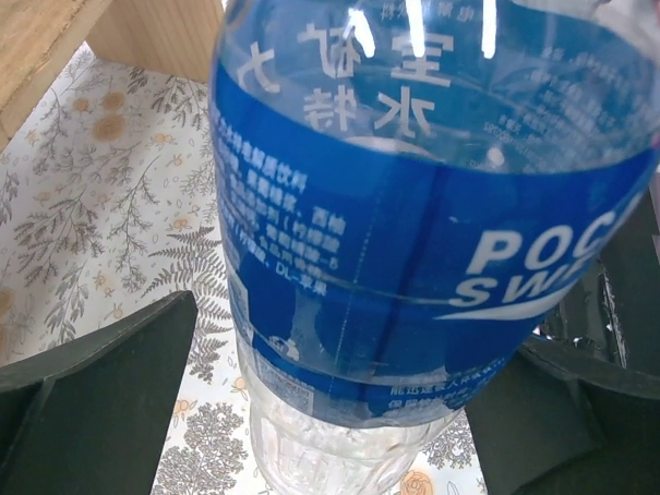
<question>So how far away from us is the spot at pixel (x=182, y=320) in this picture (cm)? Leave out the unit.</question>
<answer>13.8</answer>
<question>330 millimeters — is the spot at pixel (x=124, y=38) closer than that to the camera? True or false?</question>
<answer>false</answer>
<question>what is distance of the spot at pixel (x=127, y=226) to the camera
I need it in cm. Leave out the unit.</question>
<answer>44.4</answer>
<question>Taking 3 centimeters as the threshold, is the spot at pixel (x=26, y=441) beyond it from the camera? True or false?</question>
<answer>true</answer>
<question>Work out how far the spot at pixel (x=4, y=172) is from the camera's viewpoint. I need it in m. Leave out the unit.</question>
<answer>0.473</answer>
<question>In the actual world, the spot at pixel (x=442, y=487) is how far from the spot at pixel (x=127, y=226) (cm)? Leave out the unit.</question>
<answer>38.7</answer>
